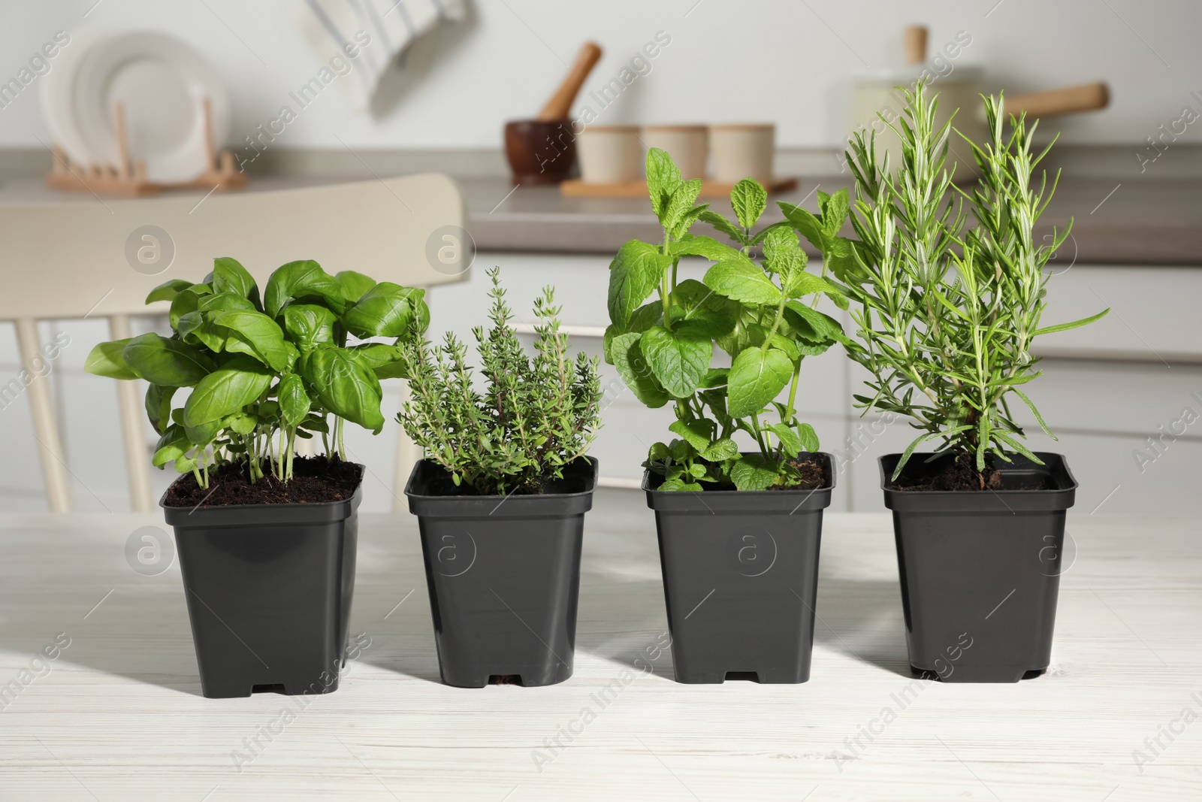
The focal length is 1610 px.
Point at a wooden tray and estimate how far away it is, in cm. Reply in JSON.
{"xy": [641, 188], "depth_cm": 193.5}
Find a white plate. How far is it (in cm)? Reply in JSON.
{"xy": [146, 98], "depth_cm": 211.1}
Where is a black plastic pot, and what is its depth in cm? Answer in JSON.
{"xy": [504, 577], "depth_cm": 103.3}
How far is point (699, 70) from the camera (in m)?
2.09
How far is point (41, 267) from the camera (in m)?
1.34
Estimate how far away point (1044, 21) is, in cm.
194.9
